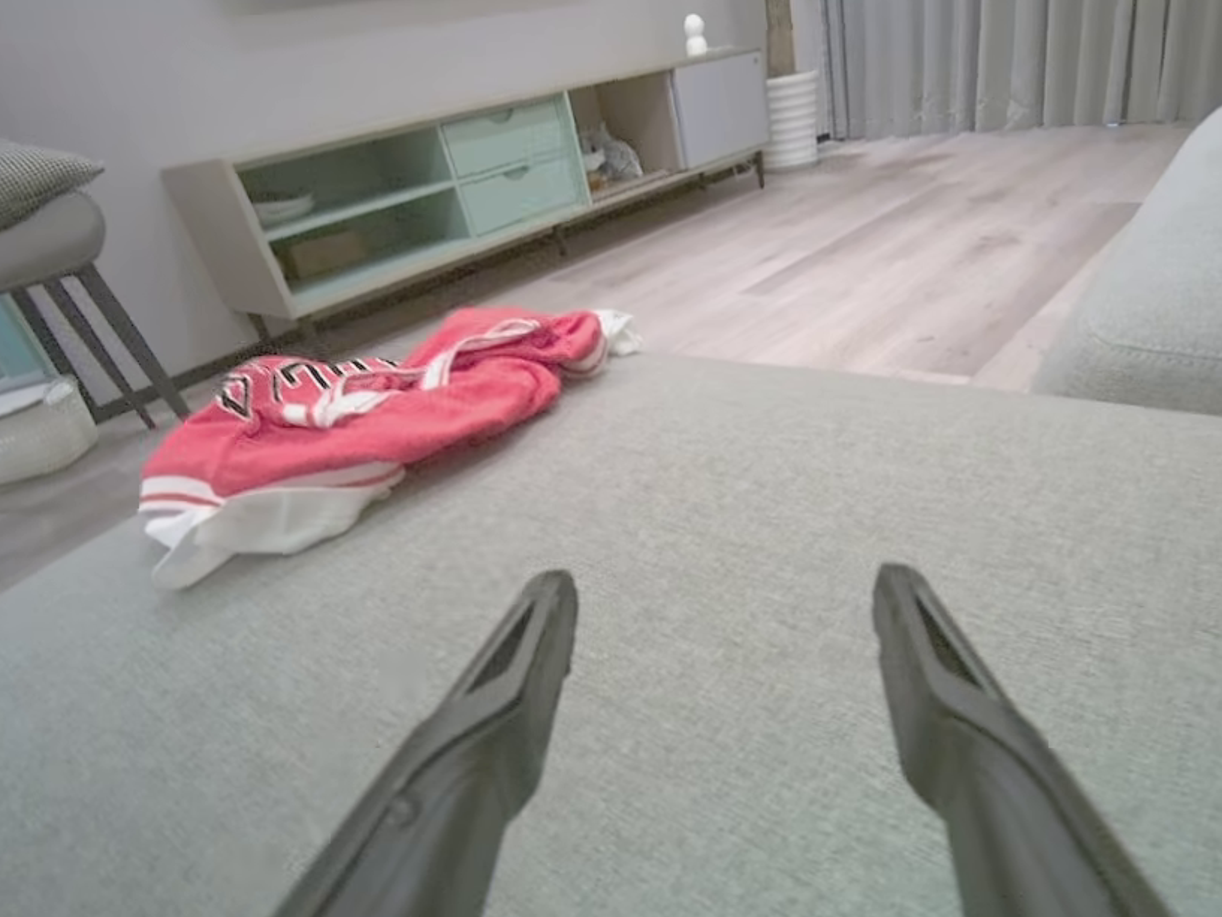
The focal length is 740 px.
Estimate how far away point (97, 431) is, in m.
1.782
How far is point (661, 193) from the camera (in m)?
3.133
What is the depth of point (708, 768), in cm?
19.6
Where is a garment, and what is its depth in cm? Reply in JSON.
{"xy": [311, 433], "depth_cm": 34.7}
